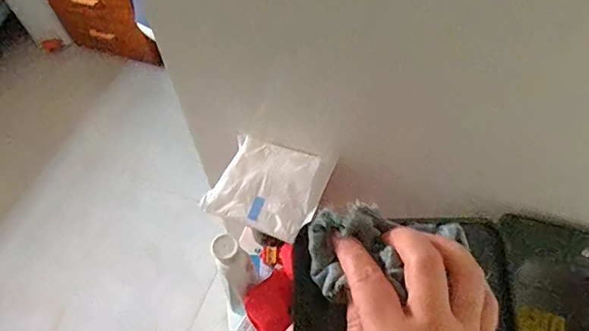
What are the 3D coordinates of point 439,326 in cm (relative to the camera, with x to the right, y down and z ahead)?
(7.8, 8.7, 24.7)

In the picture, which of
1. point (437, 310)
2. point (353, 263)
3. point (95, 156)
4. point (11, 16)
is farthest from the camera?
point (11, 16)

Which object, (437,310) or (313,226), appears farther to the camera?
(313,226)

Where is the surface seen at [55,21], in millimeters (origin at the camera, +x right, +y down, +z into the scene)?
(-944, -567, 1813)

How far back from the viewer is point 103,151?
152.4 centimetres

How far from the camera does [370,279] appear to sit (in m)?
0.264

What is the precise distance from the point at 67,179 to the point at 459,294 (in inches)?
59.31

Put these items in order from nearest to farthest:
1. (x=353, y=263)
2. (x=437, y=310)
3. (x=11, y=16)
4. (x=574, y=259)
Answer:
1. (x=437, y=310)
2. (x=353, y=263)
3. (x=574, y=259)
4. (x=11, y=16)

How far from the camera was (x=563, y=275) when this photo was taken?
45.5 centimetres

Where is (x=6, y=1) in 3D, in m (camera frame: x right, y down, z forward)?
(-1.018, -0.581, 1.625)

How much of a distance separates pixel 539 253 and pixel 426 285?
27.9cm

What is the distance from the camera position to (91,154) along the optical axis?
153.5 centimetres

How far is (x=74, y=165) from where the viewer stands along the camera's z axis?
4.949 ft

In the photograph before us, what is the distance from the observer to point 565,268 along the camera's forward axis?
17.98 inches

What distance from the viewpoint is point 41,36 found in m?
1.884

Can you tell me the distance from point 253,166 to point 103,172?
1154 millimetres

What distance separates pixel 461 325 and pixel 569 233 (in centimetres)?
28.3

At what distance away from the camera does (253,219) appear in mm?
500

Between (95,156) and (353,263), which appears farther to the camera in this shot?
(95,156)

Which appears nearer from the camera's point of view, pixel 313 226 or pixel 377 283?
pixel 377 283

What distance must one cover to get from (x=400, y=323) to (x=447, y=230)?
81 millimetres

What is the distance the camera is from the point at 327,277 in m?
0.288

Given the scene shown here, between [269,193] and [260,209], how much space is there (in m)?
0.021
